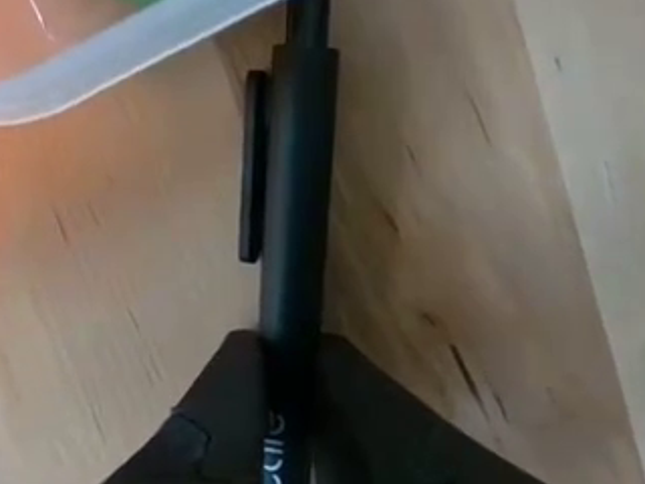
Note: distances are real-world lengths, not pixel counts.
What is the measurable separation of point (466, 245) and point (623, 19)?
0.101 ft

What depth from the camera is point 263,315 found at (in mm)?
89

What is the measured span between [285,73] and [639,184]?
44mm

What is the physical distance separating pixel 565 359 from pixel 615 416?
1.1 centimetres

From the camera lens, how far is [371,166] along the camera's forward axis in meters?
0.08

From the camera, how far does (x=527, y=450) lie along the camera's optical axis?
0.300ft

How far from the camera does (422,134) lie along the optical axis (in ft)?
0.27

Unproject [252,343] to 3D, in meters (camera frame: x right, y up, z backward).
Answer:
(-0.010, -0.014, -0.092)

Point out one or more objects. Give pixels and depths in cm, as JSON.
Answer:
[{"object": "black pen", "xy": [293, 232], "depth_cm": 8.4}]

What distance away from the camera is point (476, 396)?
0.09 m

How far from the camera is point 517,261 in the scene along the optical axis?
85 millimetres

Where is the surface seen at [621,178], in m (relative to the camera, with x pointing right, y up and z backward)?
(0.035, 0.007, -0.082)

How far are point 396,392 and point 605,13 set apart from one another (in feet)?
0.16

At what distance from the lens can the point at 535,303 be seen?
8.6 centimetres

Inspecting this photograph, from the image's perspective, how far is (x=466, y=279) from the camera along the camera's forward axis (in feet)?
0.28
